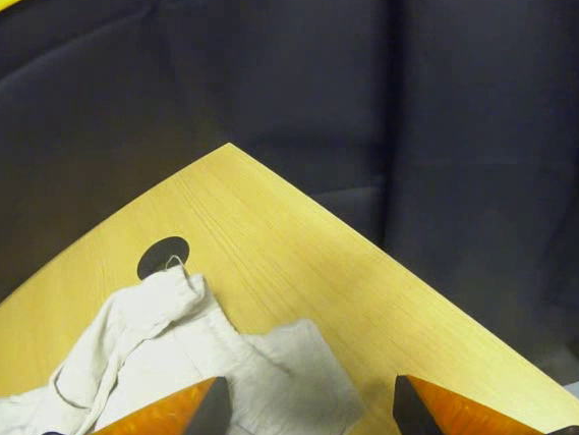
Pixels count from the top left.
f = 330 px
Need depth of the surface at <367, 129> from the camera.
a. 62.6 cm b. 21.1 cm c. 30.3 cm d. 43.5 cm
d
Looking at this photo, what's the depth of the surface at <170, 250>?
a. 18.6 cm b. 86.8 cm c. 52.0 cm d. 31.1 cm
d
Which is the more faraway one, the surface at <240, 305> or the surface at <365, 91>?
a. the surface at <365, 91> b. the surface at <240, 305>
a
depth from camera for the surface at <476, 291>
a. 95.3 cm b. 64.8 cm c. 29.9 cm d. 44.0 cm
d
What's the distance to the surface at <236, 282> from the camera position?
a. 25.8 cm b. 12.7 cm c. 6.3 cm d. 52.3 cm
a
